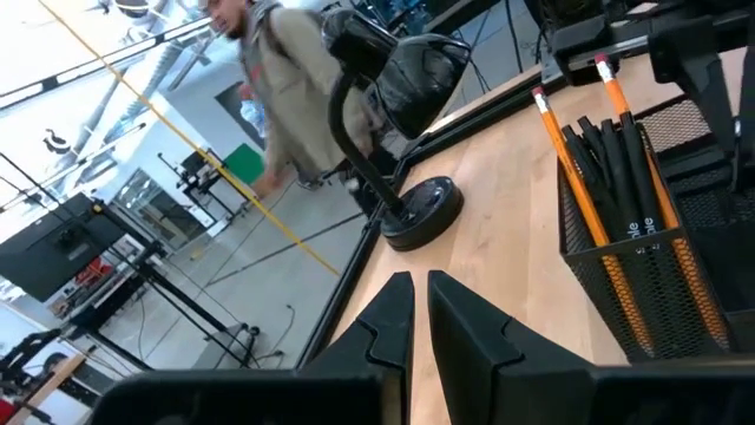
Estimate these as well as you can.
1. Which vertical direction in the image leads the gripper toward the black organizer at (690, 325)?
down
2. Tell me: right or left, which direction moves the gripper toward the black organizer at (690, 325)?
right
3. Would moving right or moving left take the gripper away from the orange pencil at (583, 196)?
left
